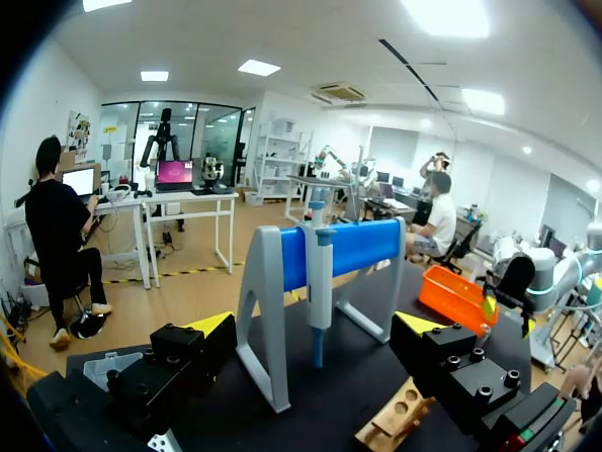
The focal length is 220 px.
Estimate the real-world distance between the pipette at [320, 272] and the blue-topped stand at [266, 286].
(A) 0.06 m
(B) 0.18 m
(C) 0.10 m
(A)
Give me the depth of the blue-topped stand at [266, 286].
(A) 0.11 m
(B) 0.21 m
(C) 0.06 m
(B)
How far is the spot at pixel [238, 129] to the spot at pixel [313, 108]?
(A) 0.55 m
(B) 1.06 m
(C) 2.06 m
(C)
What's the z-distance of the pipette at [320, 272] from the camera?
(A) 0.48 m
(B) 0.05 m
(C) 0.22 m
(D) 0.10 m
(C)
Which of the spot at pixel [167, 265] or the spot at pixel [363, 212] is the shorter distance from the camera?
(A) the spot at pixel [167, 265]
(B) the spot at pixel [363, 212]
(A)
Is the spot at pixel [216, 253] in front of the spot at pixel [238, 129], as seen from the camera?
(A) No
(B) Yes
(B)
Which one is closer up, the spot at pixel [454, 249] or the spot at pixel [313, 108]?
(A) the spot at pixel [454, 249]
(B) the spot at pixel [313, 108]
(A)
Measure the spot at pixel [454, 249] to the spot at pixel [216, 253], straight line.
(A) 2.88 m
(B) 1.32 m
(A)
